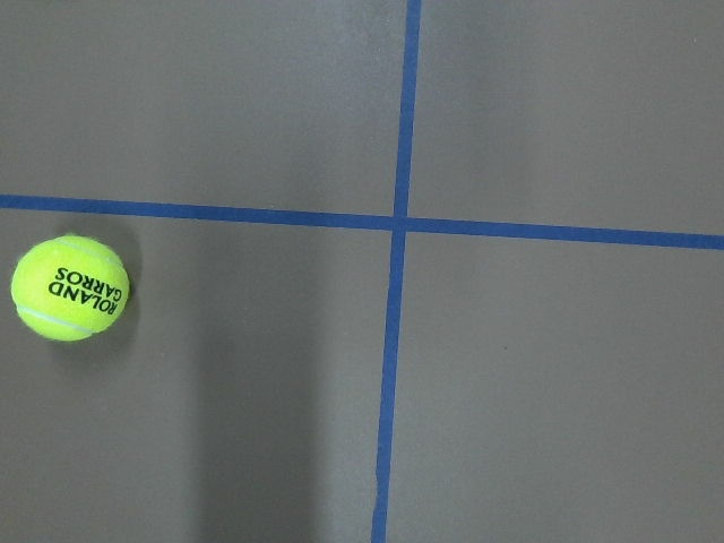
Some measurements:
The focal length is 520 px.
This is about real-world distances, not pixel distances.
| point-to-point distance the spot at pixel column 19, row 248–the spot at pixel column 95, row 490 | 0.188 m |
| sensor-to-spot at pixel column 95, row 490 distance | 0.383 m |
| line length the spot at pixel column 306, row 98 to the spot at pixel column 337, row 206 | 0.082 m |
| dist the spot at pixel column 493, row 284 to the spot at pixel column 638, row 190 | 0.125 m |
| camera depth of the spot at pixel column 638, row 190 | 0.377 m |
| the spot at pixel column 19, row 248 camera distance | 0.386 m |
